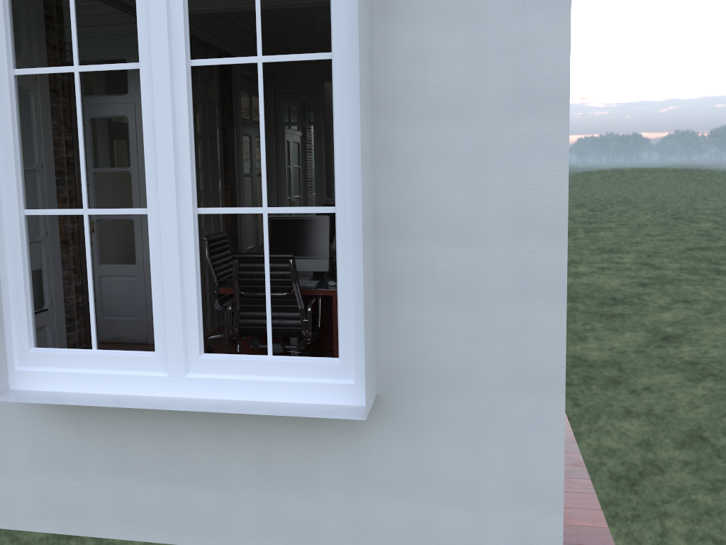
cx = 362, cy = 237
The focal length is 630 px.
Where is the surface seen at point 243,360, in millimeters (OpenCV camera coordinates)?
(-454, 466, 2386)

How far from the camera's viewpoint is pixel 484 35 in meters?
2.22

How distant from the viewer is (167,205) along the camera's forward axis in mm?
2357

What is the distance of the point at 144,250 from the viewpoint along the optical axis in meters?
5.67

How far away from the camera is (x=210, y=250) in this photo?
17.5 ft

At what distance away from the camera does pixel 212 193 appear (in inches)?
244

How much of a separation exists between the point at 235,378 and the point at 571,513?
164cm

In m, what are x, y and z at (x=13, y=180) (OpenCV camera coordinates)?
(-1.38, -0.22, 2.47)

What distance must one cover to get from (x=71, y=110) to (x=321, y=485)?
9.82 ft

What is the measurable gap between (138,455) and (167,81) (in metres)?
1.54

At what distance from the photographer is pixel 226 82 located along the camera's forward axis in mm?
6442

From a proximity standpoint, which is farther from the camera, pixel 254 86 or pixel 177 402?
pixel 254 86

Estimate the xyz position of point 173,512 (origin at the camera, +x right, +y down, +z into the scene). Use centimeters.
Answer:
(-80, 116, 264)

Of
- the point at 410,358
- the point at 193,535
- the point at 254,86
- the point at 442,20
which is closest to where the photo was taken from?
the point at 442,20

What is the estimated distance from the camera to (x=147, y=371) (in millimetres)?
2461

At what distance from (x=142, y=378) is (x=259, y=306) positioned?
5.97ft

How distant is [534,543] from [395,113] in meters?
1.70

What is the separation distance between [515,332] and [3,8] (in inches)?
90.5

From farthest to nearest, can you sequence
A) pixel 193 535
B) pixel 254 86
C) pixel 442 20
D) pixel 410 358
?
pixel 254 86
pixel 193 535
pixel 410 358
pixel 442 20

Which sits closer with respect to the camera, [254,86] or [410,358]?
[410,358]

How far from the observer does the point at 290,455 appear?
2525 mm

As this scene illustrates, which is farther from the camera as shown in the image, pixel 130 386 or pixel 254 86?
pixel 254 86

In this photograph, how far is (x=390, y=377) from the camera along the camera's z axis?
242 centimetres
